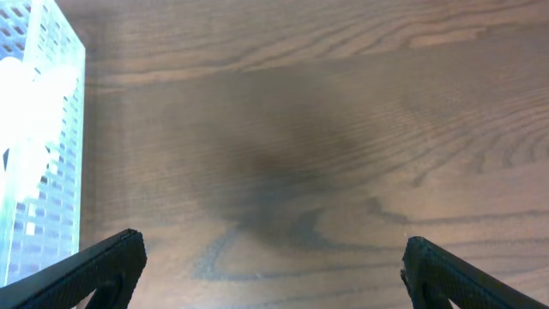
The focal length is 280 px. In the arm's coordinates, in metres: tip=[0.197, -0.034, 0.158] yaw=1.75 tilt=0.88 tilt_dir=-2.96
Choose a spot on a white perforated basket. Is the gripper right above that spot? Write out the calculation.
White perforated basket: pixel (39, 39)
Where the gripper would land: (271, 275)
Gap right in the picture ≈ -0.212 m
Gap up in the picture ≈ 0.189 m
Picture right, in the arm's axes = (cos(yaw), sin(yaw)) = (cos(1.75), sin(1.75)) = (-0.178, 0.984)
Picture up, in the arm's axes = (-sin(yaw), cos(yaw)) = (-0.984, -0.178)
Move = gap right × picture right + gap up × picture up = -0.212 × (-0.178, 0.984) + 0.189 × (-0.984, -0.178) = (-0.148, -0.242) m
Goal = tip + move = (0.197, -0.034) + (-0.148, -0.242) = (0.049, -0.276) m
Length of the move = √((-0.148)² + (-0.242)²) = 0.284 m
Lined up (within 0.02 m)? 0.284 ≥ 0.02, so no
